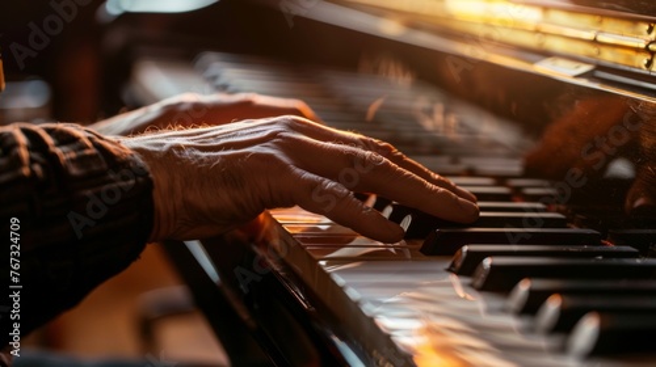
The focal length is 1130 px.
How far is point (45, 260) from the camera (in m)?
0.519
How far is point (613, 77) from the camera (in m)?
0.607
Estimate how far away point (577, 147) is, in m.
0.628
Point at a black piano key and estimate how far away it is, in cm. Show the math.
Pixel: (482, 252)
Edge pixels: (453, 258), (635, 249)
Span in the image = √((635 − 453)² + (258 − 249)²) = 182 px
Real span ≈ 8.5 cm
Depth = focal length × real span ÷ span in the image = 1130 × 8.5 ÷ 182 = 52.8 cm
